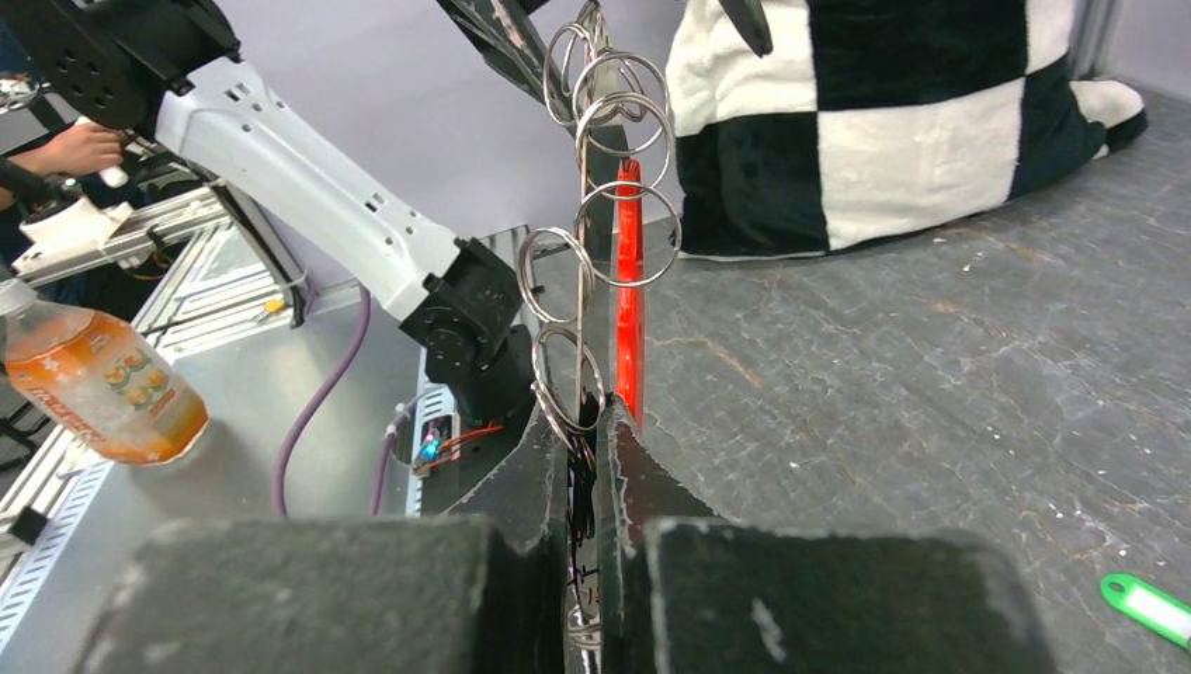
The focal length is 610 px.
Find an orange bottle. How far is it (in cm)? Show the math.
Position in the image: (89, 371)
Edge pixels: (53, 419), (126, 325)
Size in pixels = sqrt((126 - 53)^2 + (419 - 325)^2) = 119 px
Physical size ≈ 10.8 cm
Depth = focal length * physical size / size in pixels = 610 * 10.8 / 119 = 55.4 cm
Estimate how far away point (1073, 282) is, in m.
0.481
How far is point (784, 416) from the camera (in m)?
0.458
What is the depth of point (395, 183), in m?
0.728
